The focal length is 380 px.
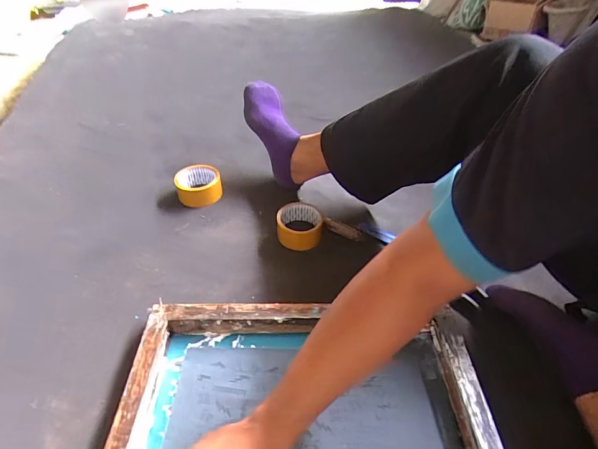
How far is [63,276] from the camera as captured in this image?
652 mm

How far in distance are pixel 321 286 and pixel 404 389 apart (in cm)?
21.3

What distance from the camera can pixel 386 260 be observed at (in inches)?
15.77

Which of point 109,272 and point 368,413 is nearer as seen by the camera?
point 368,413

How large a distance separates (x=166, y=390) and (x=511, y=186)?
487 millimetres

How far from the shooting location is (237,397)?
1.696ft

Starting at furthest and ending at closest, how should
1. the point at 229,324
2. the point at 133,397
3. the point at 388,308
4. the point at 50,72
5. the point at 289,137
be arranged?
the point at 50,72 → the point at 289,137 → the point at 229,324 → the point at 133,397 → the point at 388,308

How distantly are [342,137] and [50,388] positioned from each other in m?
0.591

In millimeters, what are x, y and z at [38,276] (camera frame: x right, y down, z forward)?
(-442, 88, 641)

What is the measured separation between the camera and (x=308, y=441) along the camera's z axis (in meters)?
0.478

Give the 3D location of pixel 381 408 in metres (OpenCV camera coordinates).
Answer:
(0.110, 0.245, 0.503)

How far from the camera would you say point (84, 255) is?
2.247 feet

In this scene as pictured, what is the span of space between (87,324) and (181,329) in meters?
0.156

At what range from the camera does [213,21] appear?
5.622 ft

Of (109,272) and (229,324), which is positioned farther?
(109,272)

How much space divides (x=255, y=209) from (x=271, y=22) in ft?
4.778

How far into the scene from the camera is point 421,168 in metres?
0.668

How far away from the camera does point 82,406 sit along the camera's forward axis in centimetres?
50.3

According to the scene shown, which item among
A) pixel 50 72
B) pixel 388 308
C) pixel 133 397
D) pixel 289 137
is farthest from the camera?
pixel 50 72

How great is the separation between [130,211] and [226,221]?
20.8 centimetres

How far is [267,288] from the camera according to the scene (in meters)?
0.654

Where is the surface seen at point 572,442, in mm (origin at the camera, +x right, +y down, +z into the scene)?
(321, 255, 443)

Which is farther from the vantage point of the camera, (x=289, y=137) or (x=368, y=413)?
(x=289, y=137)
